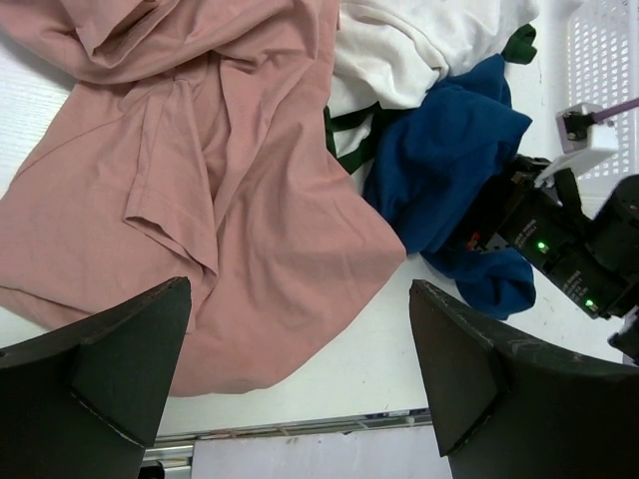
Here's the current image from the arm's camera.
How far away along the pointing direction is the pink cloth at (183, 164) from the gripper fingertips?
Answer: 0.158 m.
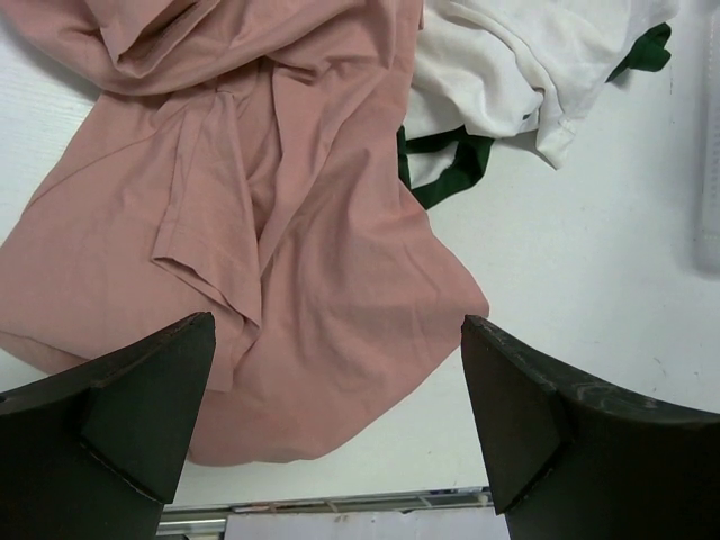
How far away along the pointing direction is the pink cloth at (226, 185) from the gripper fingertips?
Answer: 0.142 m.
